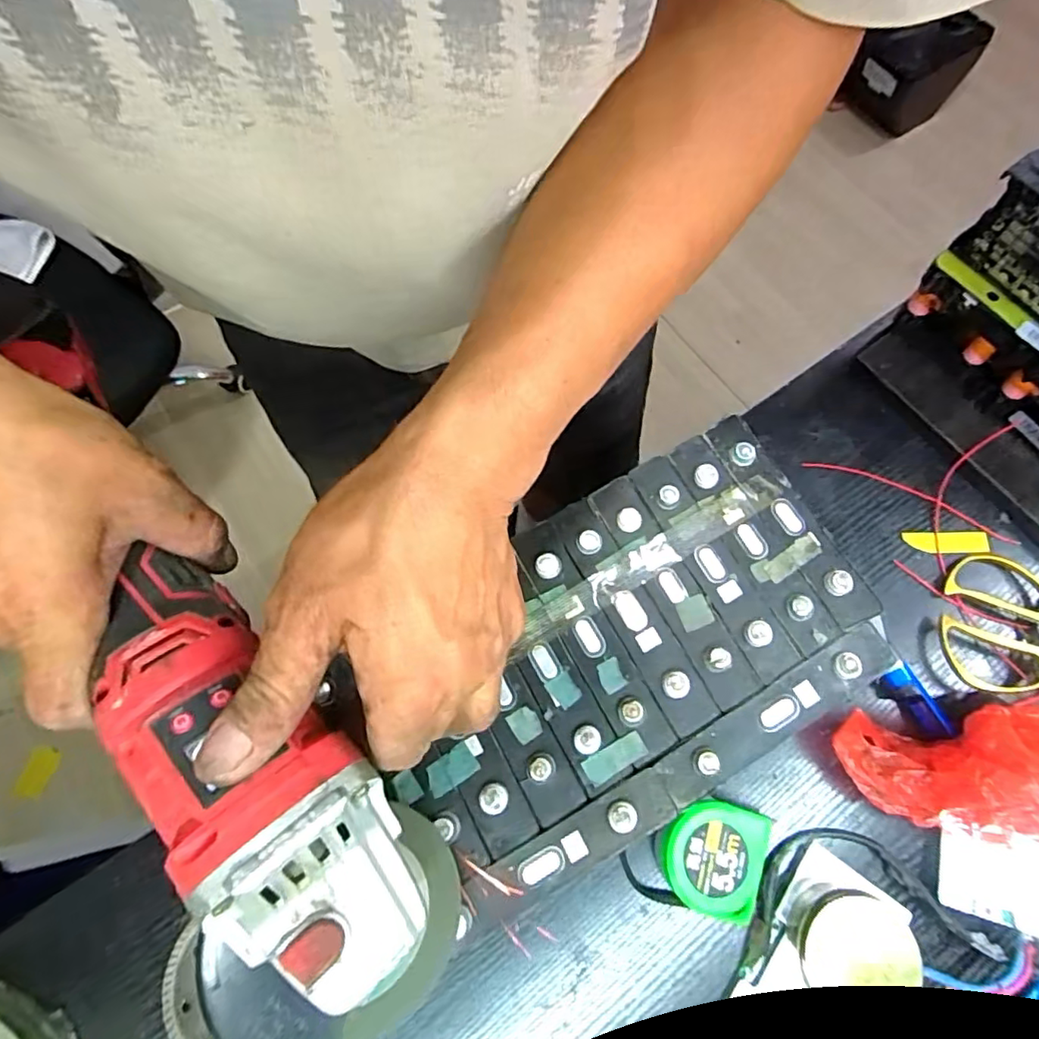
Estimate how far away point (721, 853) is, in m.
0.351
